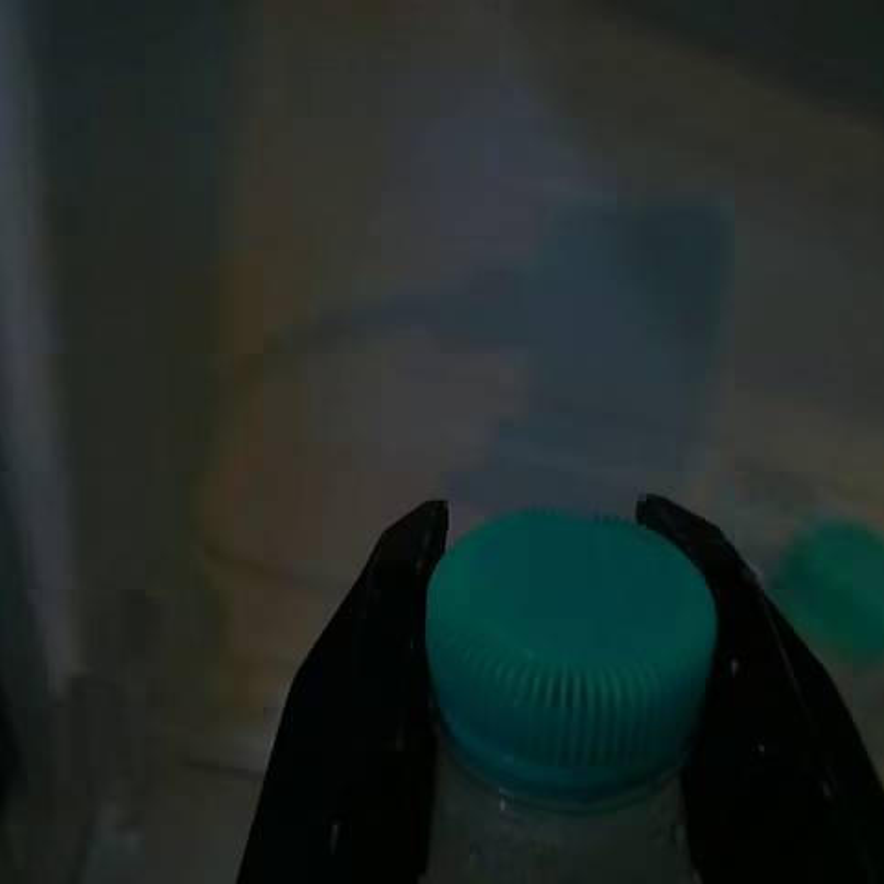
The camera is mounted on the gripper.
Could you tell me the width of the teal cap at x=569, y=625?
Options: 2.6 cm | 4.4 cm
2.6 cm

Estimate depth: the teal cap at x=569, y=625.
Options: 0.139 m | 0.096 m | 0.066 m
0.066 m

